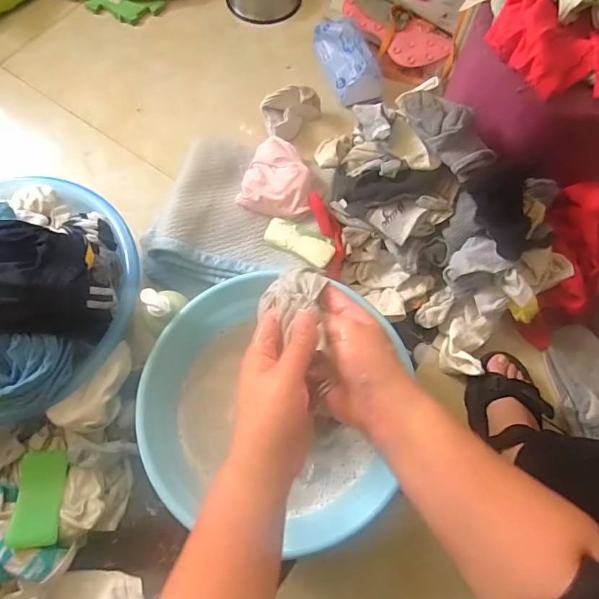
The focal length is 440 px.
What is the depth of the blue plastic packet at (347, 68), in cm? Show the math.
Endpoints: (326, 20), (367, 103)
Actual size ≈ 18.8 cm
Size in the image = √((367 − 326)² + (103 − 20)²) = 93 px
Distance from the camera = focal length × actual size / size in the image = 440 × 18.8 / 93 = 88.9 cm
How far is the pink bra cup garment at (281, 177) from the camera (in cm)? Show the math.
Endpoints: (289, 142), (260, 214)
Actual size ≈ 13.2 cm
Size in the image = √((289 − 260)² + (214 − 142)²) = 78 px
Distance from the camera = focal length × actual size / size in the image = 440 × 13.2 / 78 = 74.5 cm
